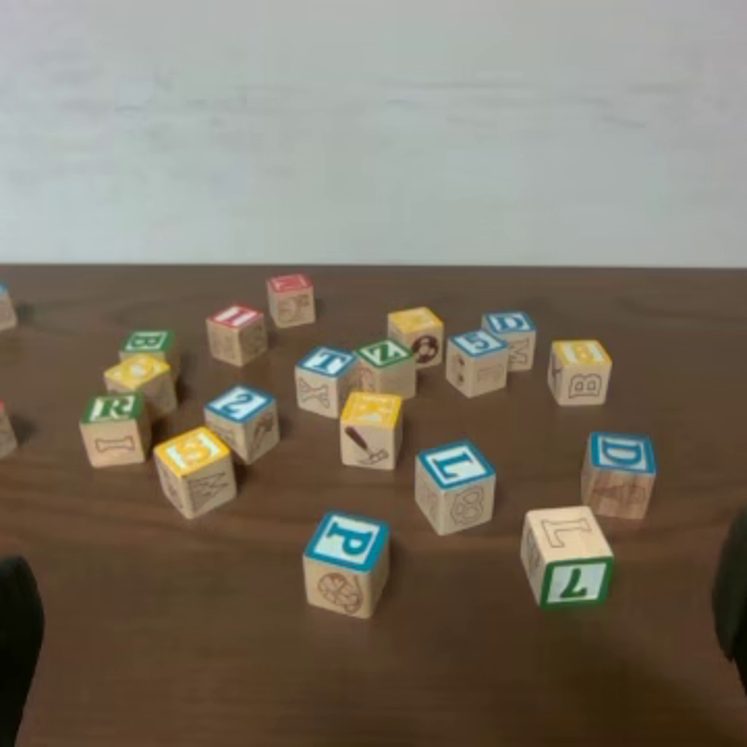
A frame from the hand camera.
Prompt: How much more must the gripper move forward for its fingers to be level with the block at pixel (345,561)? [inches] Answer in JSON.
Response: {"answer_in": 5.9}

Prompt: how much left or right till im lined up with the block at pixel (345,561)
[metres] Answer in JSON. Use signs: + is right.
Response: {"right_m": -0.013}

